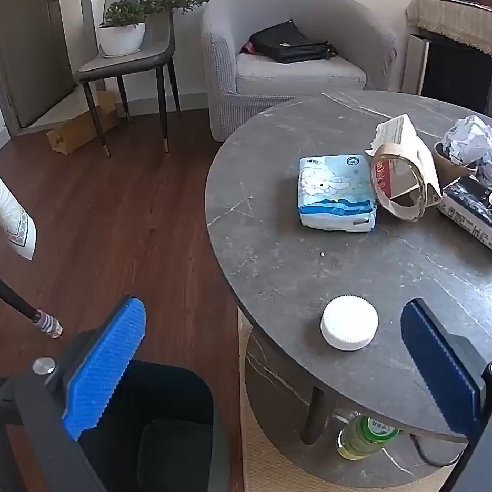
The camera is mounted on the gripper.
Suppose the arm on whichever side of the frame is closer handles the tissue pack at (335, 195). Is that the right-side arm?
Answer: yes
Going by the picture, should the white cap at (350, 319) be shifted right or left to make it more off-centre?
Answer: right
To fill a windowsill from end to end, which would you need a greater number of, the white cap at (350, 319) or the tissue pack?
Answer: the white cap
If the arm's fingers were set just wide enough for the tissue pack, would they be too narrow for the white cap at (350, 319)?
Answer: no
Is the pixel column number of the tissue pack higher than that of the image's centre column?
Answer: yes
